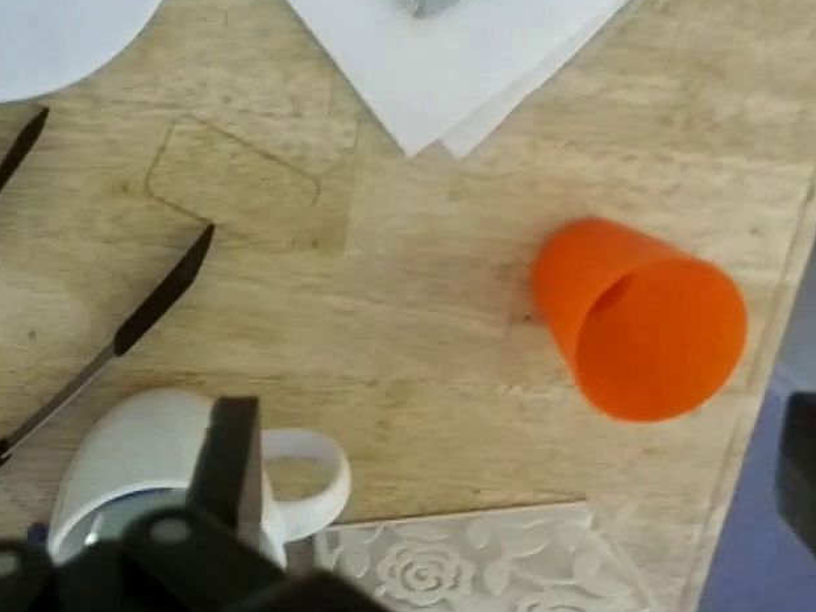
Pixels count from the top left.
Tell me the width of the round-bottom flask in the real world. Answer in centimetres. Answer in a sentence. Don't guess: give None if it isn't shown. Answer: None
Find a mug and give the pixel. Don't guess: give None if it isn't shown. Answer: (136, 445)
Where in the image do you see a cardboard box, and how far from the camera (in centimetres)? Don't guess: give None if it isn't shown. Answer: None
Point to the orange cup, then give the depth in centimetres. Don't guess: give None if it isn't shown. Answer: (642, 317), 44.3 cm
